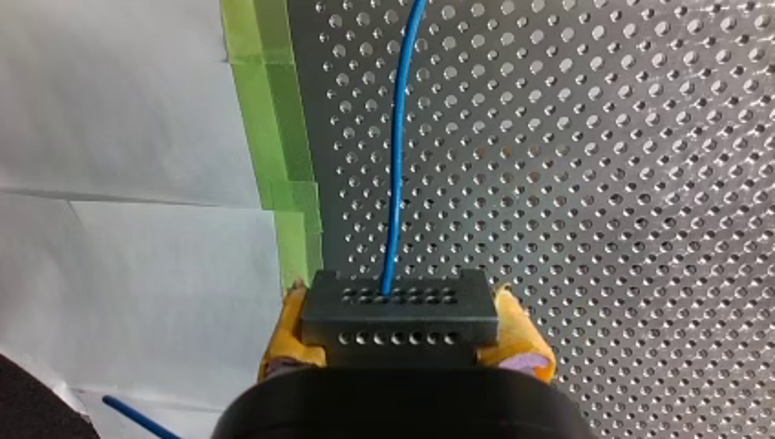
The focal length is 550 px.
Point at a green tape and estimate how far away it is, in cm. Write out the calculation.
Position in the image: (275, 138)
Opposite edges: (250, 145), (306, 135)
Apparent size = √((306 − 250)² + (145 − 135)²) = 57 px
Real size ≈ 4.7 cm
Depth = focal length × real size / apparent size = 550 × 4.7 / 57 = 45.4 cm
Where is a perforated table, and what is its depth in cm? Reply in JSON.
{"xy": [620, 183], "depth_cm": 41.2}
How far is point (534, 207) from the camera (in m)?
0.430
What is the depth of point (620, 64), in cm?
37.7
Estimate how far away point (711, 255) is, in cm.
42.5
